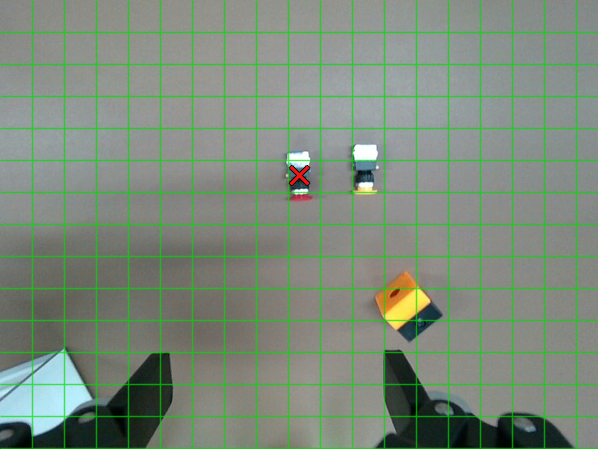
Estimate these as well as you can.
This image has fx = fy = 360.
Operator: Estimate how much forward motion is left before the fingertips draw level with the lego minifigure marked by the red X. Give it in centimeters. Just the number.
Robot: 41.2
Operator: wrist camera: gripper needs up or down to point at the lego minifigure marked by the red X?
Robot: up
